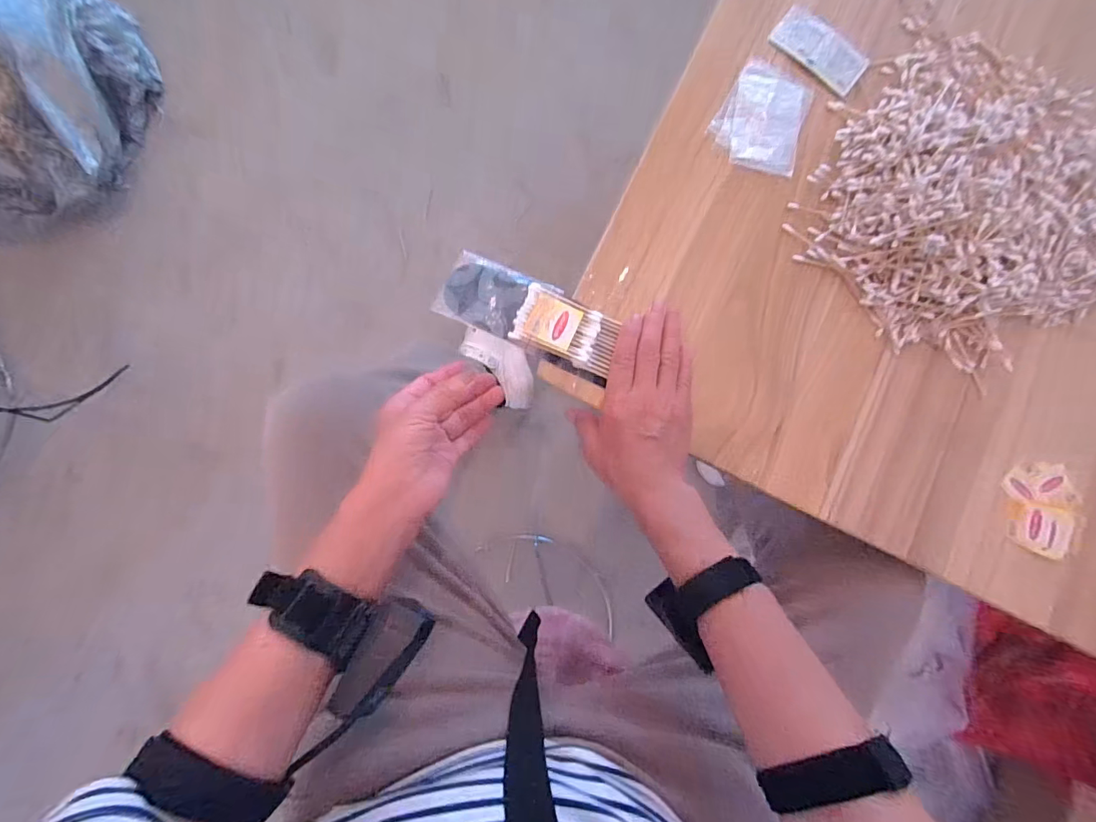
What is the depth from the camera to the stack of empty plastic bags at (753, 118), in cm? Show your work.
Edges: (772, 64), (740, 166)
True span parallel to the image plane ≈ 10.6 cm
Apparent span = √((772 - 740)² + (166 - 64)²) = 107 px
Focal length ≈ 460 px
Distance from the camera = focal length · true span / apparent span = 460 · 10.6 / 107 = 45.6 cm
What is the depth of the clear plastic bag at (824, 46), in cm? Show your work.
Edges: (780, 19), (859, 80)
True span parallel to the image plane ≈ 10.3 cm
Apparent span = √((859 - 780)² + (80 - 19)²) = 100 px
Distance from the camera = focal length · true span / apparent span = 460 · 10.3 / 100 = 47.4 cm
